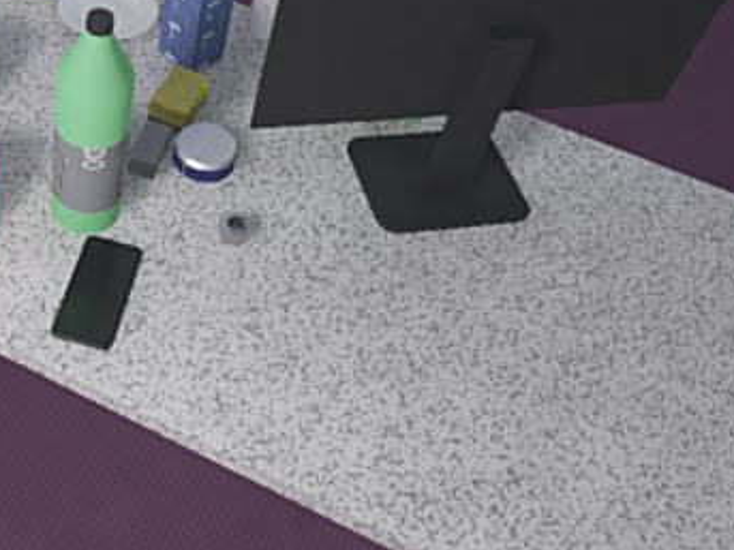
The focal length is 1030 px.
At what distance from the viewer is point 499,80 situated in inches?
49.64

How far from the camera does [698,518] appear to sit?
122.5cm

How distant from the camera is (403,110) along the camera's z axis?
1.291 m

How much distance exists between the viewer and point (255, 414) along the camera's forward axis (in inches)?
45.39

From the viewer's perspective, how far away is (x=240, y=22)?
5.087ft

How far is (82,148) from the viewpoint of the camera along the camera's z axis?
43.94 inches

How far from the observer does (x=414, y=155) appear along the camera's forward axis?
1447 mm
